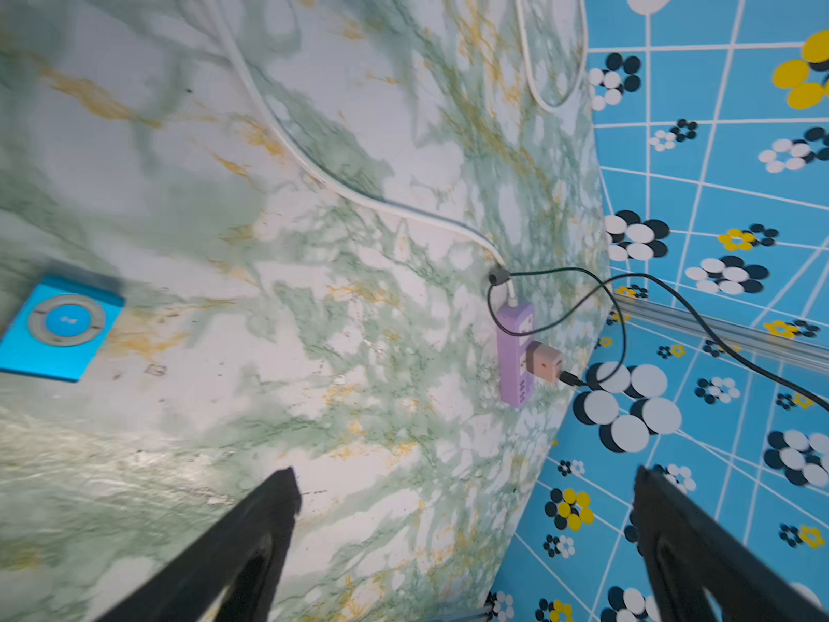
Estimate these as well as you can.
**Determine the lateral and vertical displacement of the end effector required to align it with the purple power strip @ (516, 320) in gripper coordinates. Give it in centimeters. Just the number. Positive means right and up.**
+7.5, -14.2

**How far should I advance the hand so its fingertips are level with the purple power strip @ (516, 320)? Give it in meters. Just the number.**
0.319

